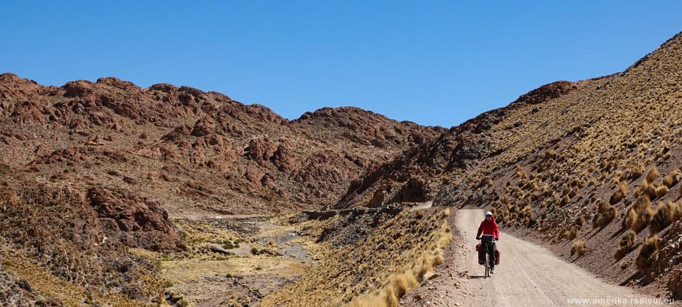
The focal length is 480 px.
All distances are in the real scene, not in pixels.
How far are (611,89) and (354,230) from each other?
37116 mm

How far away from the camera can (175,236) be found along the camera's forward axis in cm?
4619

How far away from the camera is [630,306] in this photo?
30.4 feet

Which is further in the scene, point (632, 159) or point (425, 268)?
point (632, 159)

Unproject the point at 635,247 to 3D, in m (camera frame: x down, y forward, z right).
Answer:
(2.58, 13.26, 8.05)

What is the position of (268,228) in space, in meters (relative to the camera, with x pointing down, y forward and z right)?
(11.58, 74.50, -11.16)

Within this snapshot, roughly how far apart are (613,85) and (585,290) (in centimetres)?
6088

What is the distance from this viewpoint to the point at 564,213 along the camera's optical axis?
75.2 ft

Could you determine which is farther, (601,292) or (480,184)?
(480,184)

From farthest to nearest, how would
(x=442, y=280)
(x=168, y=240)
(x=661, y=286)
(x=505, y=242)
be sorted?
(x=168, y=240) > (x=505, y=242) > (x=442, y=280) > (x=661, y=286)

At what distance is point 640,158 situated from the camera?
23.3 metres

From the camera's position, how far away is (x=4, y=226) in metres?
30.0

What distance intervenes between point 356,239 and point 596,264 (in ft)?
118

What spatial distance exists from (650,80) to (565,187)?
3148 centimetres

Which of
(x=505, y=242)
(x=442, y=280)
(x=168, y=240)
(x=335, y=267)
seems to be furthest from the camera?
(x=168, y=240)

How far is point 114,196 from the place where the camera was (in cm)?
4350

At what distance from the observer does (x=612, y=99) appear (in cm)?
5356

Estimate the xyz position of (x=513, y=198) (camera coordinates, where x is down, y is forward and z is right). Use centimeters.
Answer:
(323, 3453, 1226)

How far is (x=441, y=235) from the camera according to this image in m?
22.9

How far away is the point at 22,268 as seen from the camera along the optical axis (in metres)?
27.4

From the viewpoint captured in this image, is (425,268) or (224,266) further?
(224,266)

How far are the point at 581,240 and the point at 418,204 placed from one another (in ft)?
131

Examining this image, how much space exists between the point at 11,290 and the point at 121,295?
8005 millimetres
